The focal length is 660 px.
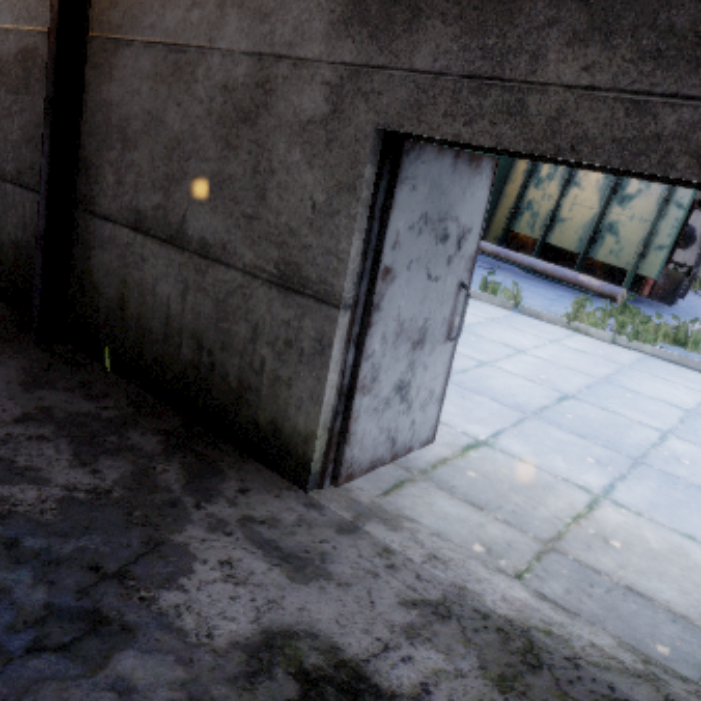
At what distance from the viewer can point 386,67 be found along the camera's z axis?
3349 millimetres

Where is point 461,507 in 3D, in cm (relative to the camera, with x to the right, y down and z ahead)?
(74, 103, 453)

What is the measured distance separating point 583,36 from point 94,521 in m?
3.29

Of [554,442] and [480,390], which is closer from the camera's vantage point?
[554,442]

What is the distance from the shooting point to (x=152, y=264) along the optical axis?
480 centimetres

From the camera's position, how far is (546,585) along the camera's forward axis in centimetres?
388

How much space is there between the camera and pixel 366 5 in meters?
3.37

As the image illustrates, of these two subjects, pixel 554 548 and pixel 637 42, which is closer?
pixel 637 42

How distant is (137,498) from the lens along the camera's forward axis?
12.3 ft

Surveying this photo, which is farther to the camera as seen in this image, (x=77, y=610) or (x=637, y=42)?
(x=77, y=610)

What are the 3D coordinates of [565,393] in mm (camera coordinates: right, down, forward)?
(2298, 430, 7212)

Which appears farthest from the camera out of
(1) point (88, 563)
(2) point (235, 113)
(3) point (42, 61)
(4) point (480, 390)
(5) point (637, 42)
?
(4) point (480, 390)

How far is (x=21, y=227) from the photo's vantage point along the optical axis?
5943 mm

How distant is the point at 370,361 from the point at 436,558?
3.87ft

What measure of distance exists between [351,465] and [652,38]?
288 cm

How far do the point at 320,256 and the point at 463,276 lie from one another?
4.23 feet

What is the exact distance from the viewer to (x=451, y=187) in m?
4.13

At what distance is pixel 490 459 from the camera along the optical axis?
5.31 m

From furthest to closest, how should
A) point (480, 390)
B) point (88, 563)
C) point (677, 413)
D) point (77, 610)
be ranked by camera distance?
point (677, 413)
point (480, 390)
point (88, 563)
point (77, 610)

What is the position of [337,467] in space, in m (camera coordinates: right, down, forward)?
(-0.09, 0.72, 4.24)

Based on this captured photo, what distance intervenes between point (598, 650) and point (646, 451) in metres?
3.18

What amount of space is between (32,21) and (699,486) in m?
6.77

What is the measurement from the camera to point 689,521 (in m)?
4.94
